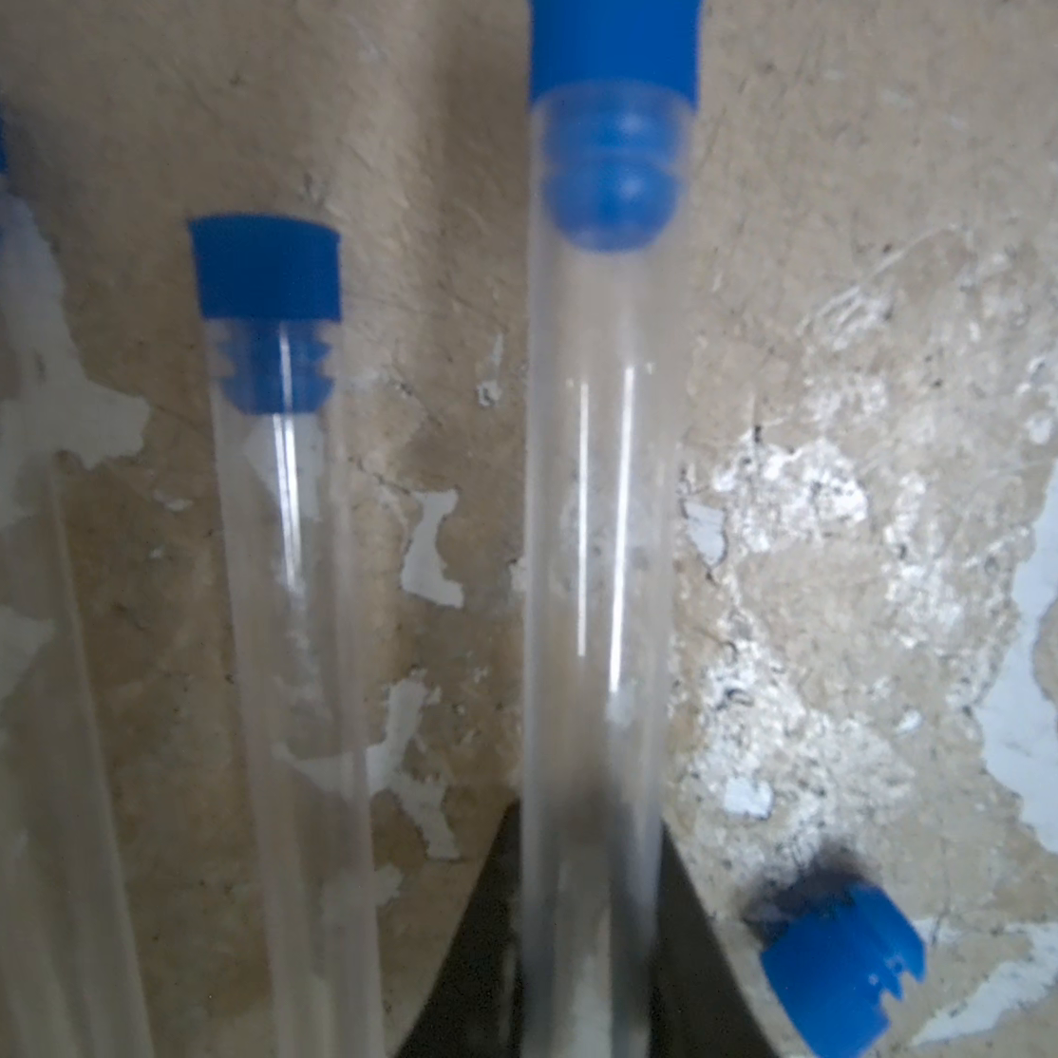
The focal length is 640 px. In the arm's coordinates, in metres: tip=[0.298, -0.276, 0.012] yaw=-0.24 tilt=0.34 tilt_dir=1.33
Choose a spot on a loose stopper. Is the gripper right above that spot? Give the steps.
Loose stopper: at (840, 964)
Going straight down, the gripper lands at: (581, 842)
Gap right in the picture ~ 0.037 m
Gap up in the picture ~ -0.014 m
Picture right, in the arm's axes = (cos(yaw), sin(yaw)) = (cos(-0.24), sin(-0.24)) = (0.971, -0.238)
Picture up, in the arm's axes = (-sin(yaw), cos(yaw)) = (0.238, 0.971)
Move = gap right * picture right + gap up * picture up = 0.037 * (0.971, -0.238) + (-0.014) * (0.238, 0.971) = (0.033, -0.022) m
New position = tip + move = (0.298, -0.276) + (0.033, -0.022) = (0.331, -0.298) m
Distance to move = sqrt(0.033**2 + (-0.022)**2) = 0.040 m
Lined up (within 0.02 m)? 0.040 >= 0.02, so no
